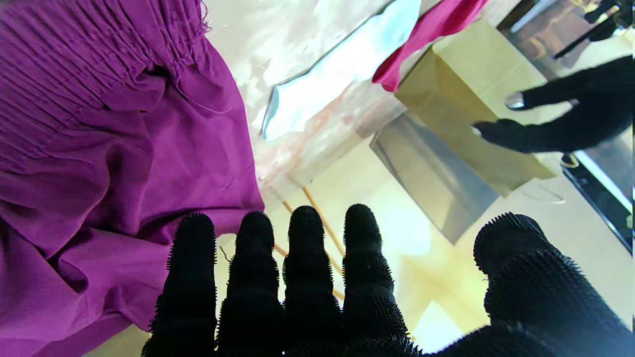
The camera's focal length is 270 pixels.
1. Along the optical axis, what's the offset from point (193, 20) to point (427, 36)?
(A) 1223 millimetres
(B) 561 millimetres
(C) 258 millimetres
(C)
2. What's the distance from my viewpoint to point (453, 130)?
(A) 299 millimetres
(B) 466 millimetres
(B)
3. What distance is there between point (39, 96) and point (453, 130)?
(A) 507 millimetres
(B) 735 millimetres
(A)
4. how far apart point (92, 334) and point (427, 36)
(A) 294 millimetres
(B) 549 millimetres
(B)
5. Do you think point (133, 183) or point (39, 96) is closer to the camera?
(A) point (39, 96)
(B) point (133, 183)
(A)
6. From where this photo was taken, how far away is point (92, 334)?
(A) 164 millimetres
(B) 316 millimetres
(B)
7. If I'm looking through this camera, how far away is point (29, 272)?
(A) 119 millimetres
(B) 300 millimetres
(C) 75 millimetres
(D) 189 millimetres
(A)
